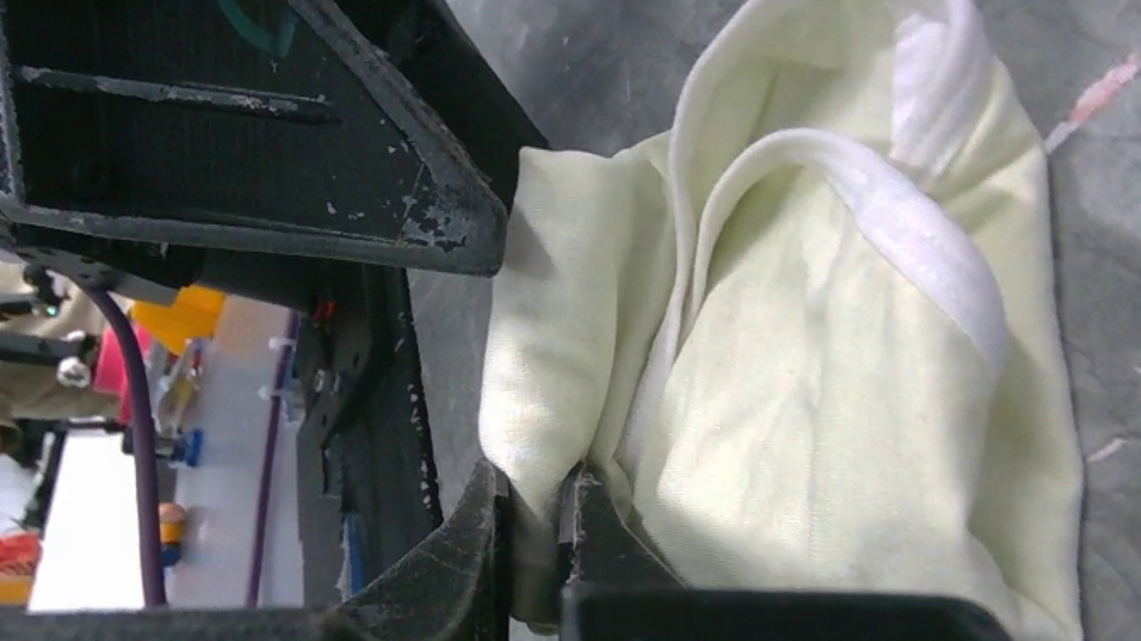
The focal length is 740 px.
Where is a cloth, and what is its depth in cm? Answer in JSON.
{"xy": [774, 340], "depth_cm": 11.6}
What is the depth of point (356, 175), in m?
0.125
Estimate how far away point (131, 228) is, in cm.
12.4
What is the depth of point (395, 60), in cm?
18.5
